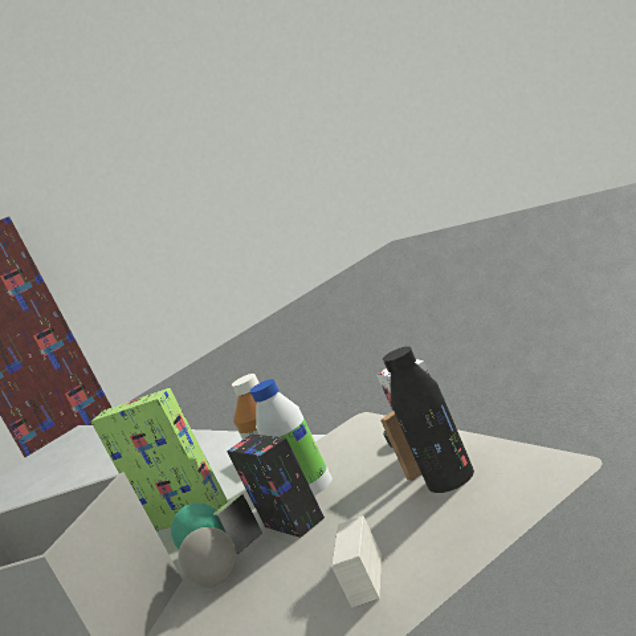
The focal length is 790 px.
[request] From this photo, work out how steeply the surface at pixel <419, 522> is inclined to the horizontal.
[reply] 0°
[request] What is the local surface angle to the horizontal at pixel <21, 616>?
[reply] 90°
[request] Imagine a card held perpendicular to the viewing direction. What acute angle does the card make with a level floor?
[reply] 78°
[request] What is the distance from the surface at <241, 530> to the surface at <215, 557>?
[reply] 72 millimetres
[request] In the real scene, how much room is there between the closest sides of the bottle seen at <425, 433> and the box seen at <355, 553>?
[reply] 95 millimetres
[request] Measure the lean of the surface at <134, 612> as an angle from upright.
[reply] 0°
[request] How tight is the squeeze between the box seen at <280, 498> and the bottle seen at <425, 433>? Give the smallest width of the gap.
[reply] 116 millimetres
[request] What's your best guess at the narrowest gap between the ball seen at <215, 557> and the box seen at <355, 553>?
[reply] 137 millimetres
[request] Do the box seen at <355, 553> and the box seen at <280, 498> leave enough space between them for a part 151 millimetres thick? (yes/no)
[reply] no
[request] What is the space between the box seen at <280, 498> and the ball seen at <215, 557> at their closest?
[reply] 51 millimetres
